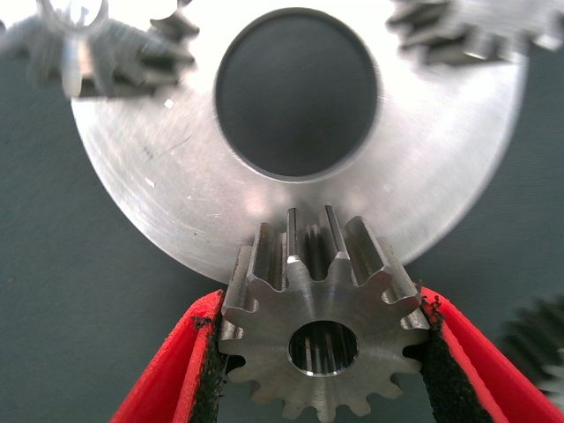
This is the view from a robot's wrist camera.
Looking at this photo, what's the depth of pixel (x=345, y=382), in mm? Around 81 mm
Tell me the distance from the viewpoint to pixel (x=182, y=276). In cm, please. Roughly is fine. Around 13 cm
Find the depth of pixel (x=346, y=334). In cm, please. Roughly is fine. Around 8 cm
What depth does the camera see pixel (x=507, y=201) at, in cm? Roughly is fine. Around 13 cm
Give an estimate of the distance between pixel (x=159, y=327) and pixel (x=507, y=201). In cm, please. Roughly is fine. Around 15 cm
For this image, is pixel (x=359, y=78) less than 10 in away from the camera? Yes
